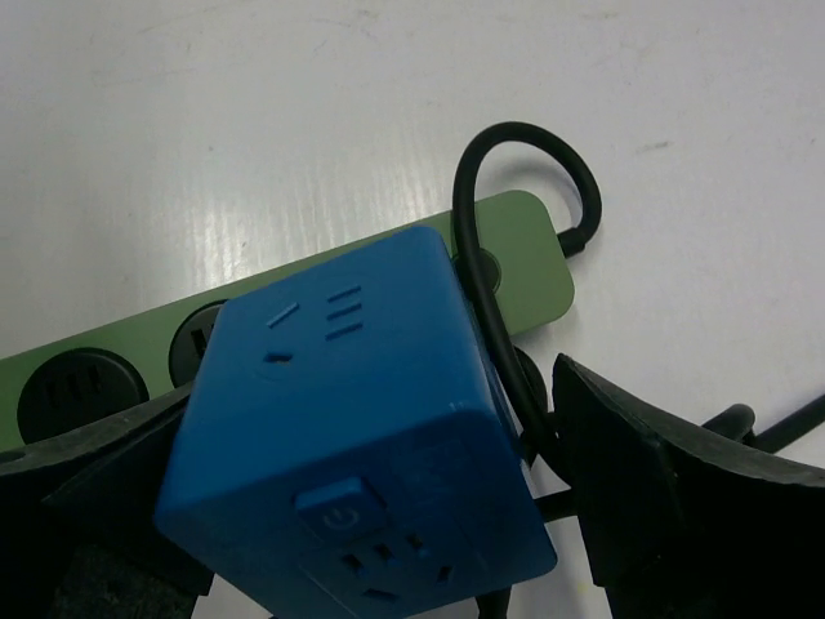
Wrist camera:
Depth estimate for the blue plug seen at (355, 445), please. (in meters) Roughly 0.073 m.
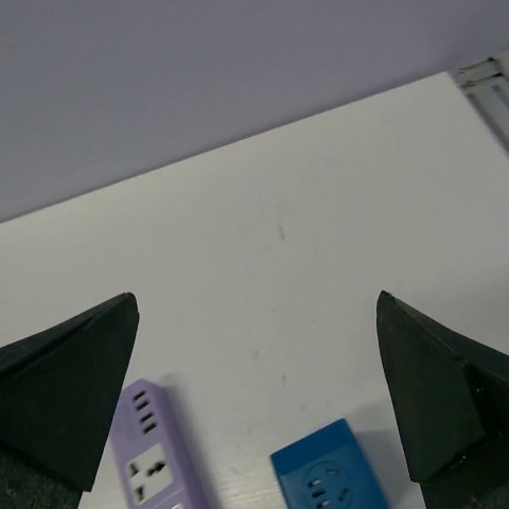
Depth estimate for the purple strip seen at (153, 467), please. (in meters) Roughly 0.328 m.
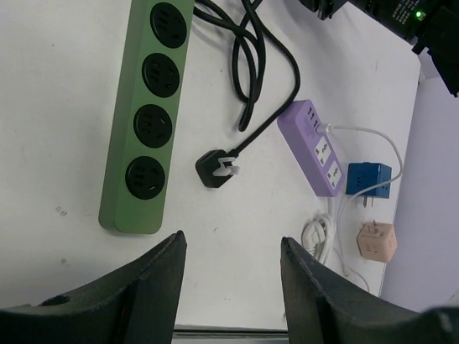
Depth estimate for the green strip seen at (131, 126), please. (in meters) Roughly 0.269 m.
